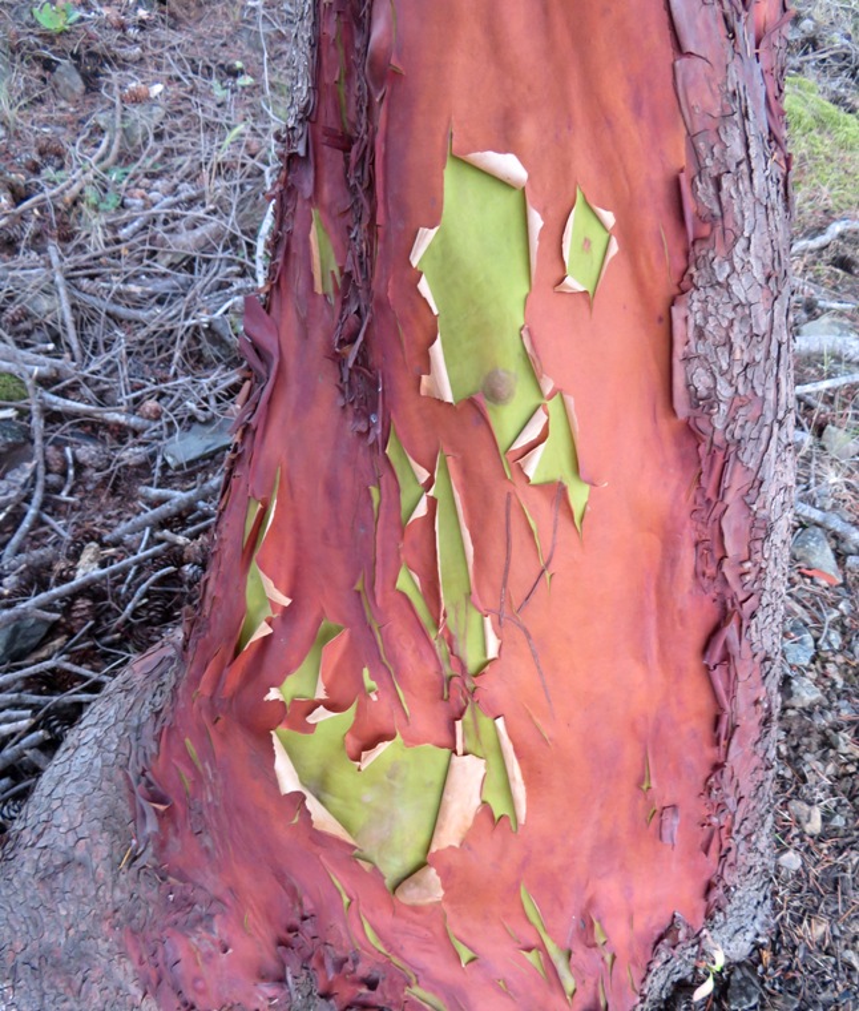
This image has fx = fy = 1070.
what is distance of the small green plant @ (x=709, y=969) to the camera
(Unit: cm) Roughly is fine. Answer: Roughly 103 centimeters.
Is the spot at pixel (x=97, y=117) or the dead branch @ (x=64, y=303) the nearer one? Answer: Pretty sure it's the dead branch @ (x=64, y=303).
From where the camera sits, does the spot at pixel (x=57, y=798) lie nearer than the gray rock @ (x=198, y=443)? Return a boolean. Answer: true
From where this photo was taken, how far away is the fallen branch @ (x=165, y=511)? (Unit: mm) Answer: Roughly 1435 millimeters.
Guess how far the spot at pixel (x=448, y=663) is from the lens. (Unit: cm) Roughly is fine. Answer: Maybe 85 centimeters.
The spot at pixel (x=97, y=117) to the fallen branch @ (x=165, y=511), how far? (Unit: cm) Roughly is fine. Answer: ~97 centimeters
